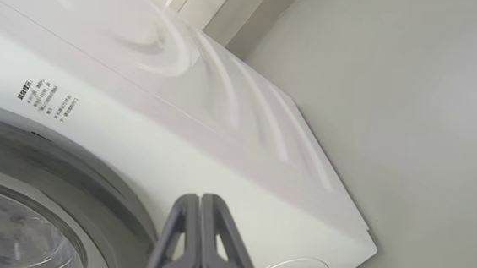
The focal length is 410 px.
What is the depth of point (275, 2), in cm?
106.1
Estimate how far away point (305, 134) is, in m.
0.68
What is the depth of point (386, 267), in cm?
52.7
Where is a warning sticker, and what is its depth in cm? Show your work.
Position in the image: (40, 94)
Endpoints: (24, 84), (71, 112)
Apparent span = √((71 - 24)² + (112 - 84)²) = 55 px
Actual span ≈ 4.5 cm
Depth = focal length × actual span / apparent span = 410 × 4.5 / 55 = 33.5 cm
